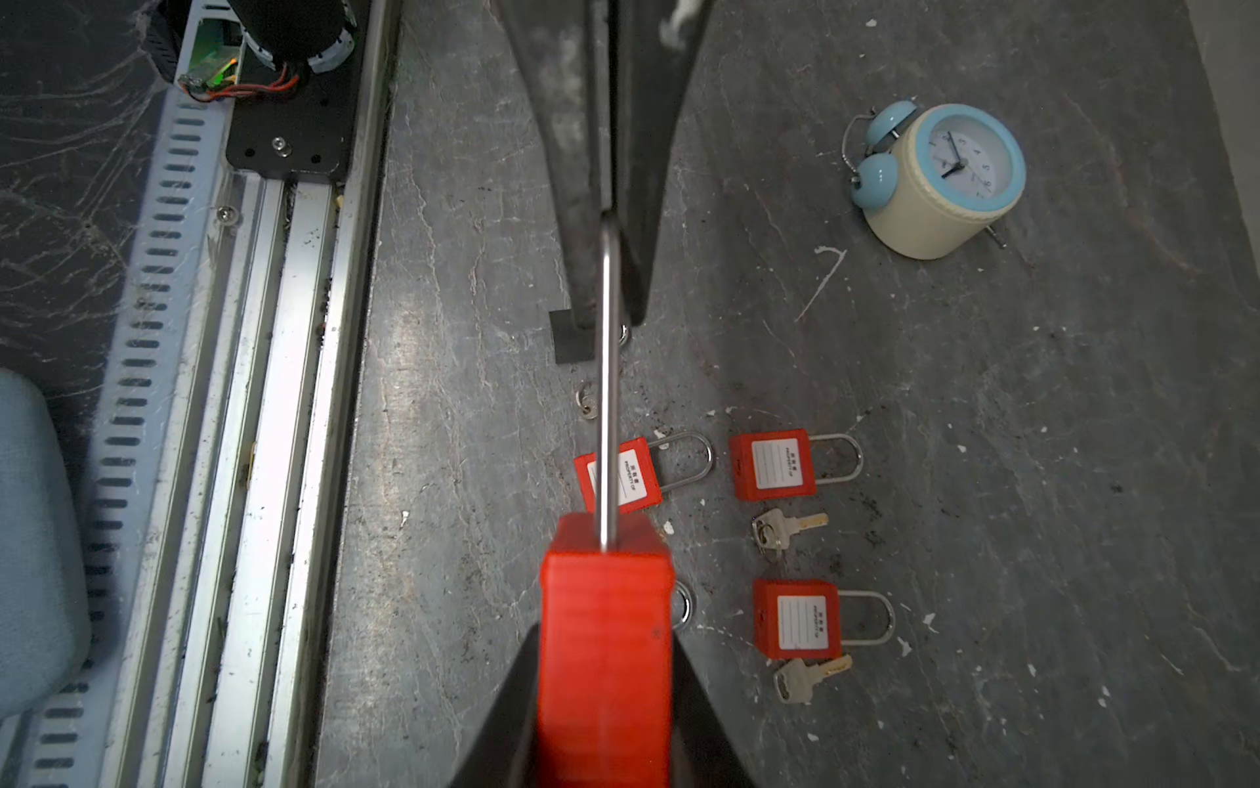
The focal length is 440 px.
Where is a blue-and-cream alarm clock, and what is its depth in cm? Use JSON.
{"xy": [944, 181], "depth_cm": 29.1}
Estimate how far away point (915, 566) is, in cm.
29.5
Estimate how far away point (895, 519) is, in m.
0.300
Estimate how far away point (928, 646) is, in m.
0.287
